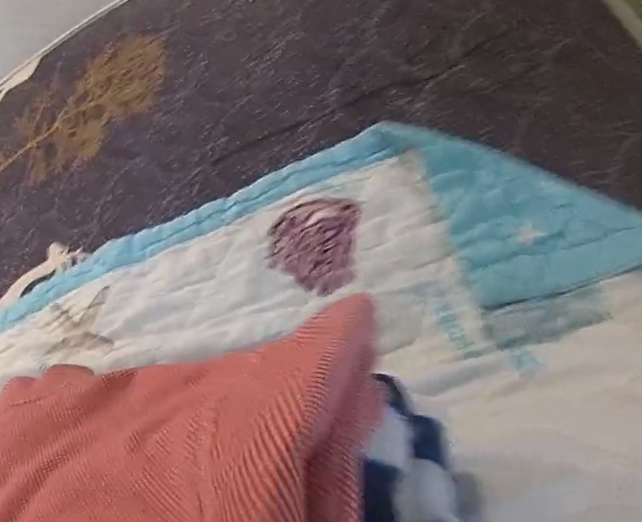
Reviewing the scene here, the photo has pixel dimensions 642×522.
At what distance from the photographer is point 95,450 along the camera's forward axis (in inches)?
5.81

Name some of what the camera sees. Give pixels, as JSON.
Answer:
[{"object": "pink garment", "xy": [189, 487]}]

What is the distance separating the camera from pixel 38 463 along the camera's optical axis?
0.497 ft

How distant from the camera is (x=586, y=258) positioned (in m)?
0.396

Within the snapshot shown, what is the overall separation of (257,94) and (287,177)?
0.502 ft

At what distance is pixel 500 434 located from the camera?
0.835 feet

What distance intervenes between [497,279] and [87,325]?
15.14 inches

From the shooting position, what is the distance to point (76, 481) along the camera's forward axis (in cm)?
13.7

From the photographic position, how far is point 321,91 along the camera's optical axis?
58.8 centimetres

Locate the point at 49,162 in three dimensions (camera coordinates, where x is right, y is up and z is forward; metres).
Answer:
(-0.392, 0.167, 0.682)

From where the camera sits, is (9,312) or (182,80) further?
(182,80)

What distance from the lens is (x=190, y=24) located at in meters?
0.706

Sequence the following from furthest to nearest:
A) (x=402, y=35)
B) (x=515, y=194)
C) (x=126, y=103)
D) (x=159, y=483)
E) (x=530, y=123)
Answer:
(x=126, y=103) > (x=402, y=35) > (x=530, y=123) > (x=515, y=194) > (x=159, y=483)

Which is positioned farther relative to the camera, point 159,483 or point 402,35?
point 402,35

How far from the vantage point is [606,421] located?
232 millimetres

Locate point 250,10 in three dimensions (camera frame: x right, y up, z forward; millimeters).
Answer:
(-103, 365, 681)

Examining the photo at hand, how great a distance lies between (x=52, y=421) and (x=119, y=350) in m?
0.286

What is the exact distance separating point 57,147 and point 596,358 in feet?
2.375
